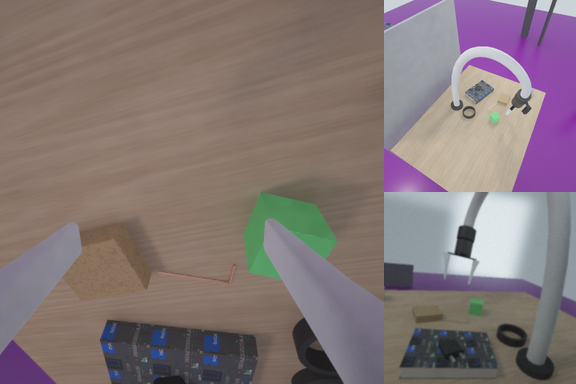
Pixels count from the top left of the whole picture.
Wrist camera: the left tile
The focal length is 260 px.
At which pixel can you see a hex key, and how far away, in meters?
(202, 278), 0.291 meters

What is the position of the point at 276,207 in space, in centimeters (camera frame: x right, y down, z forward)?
(6.8, 1.3, 21.6)

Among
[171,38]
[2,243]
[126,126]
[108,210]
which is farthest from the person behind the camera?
[2,243]

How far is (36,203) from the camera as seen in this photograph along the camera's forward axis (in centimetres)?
25.8

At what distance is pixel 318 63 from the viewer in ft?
0.59

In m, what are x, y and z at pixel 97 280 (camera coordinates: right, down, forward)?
(-0.100, 0.094, 0.272)

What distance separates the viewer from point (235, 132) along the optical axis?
0.21 m

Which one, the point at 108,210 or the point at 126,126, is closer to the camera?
the point at 126,126

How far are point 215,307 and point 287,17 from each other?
29.2 cm

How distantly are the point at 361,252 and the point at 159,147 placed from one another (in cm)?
21.5

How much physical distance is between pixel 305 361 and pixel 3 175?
0.39 meters

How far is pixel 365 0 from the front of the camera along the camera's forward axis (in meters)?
0.16

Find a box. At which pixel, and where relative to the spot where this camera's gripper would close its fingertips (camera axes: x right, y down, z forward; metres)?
[107,265], offset (-0.074, 0.051, 0.125)

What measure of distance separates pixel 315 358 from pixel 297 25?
36.0 cm

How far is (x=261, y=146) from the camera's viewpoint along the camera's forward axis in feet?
0.70

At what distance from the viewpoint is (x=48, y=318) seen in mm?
358

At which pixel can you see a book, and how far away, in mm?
(177,355), 326 mm

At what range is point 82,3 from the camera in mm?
171

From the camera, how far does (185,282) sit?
0.30 m

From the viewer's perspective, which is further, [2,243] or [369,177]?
[2,243]

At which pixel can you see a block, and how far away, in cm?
(292, 219), 20.6 cm
